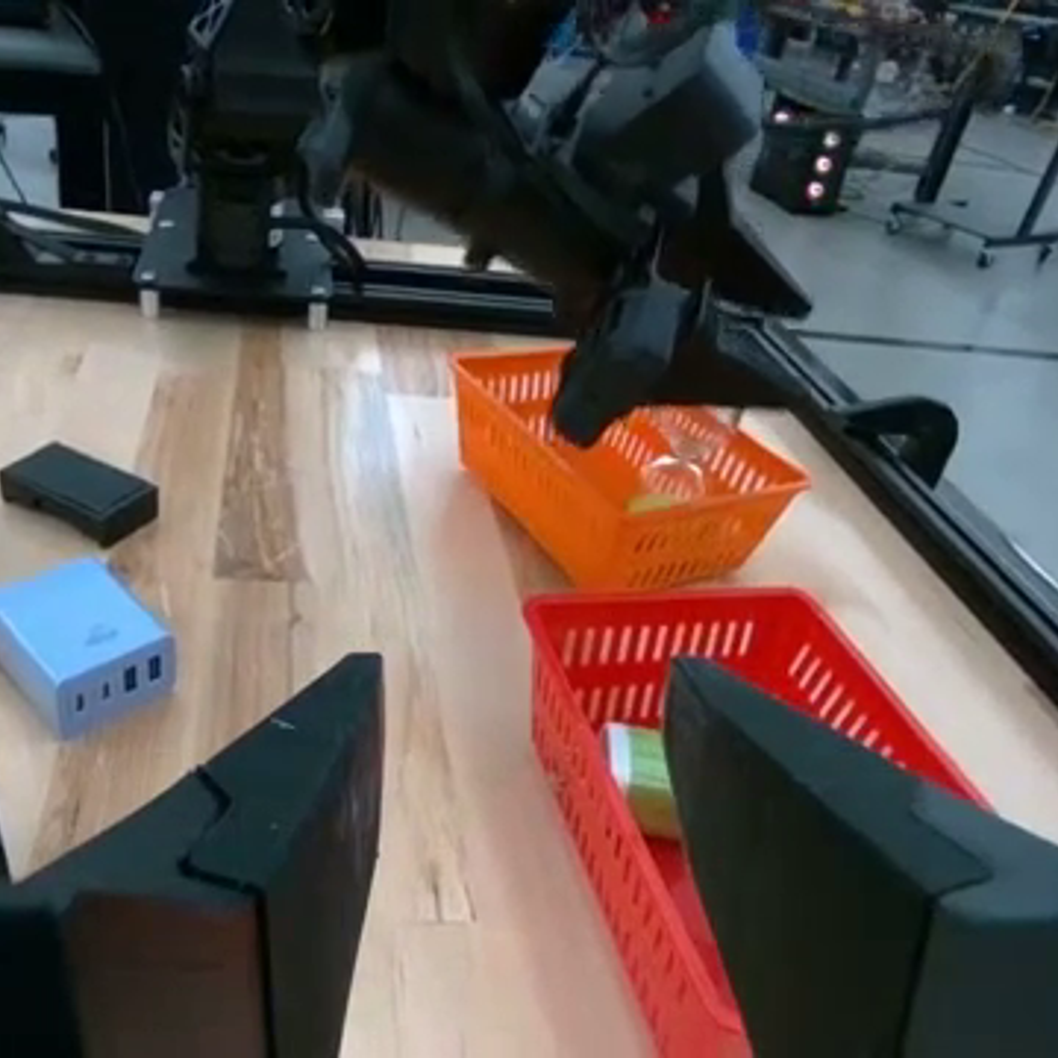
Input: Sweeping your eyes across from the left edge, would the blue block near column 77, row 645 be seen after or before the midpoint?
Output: before
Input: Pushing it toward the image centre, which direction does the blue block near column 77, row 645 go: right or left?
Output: right
